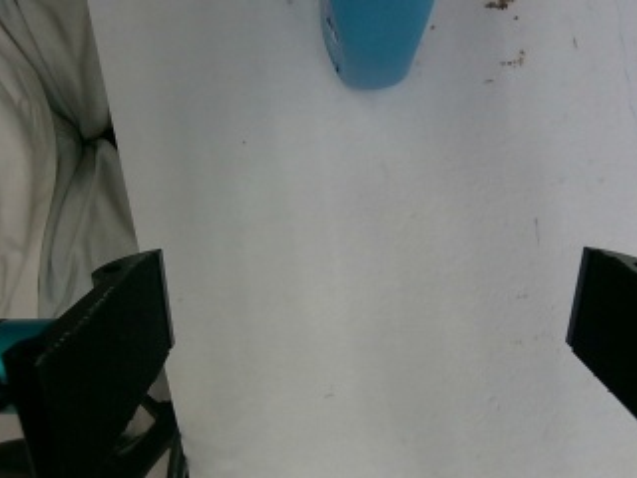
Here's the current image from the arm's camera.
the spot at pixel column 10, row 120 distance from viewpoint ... 0.363m
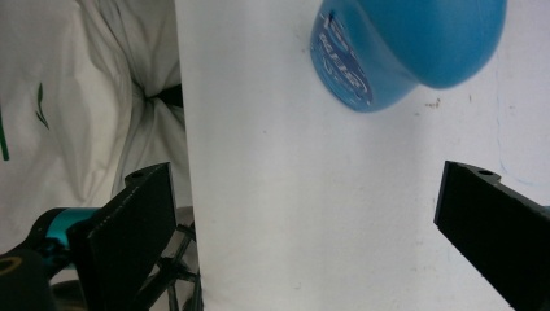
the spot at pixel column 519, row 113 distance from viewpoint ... 0.266m
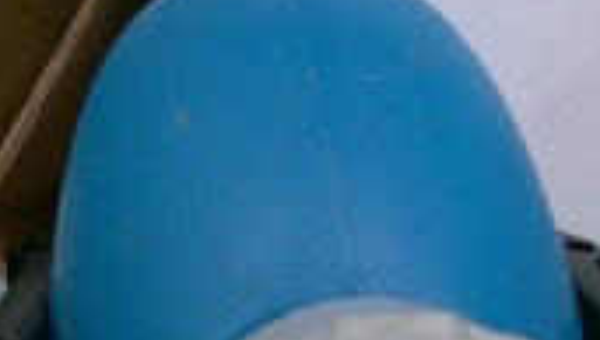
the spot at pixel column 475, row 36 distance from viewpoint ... 0.391m
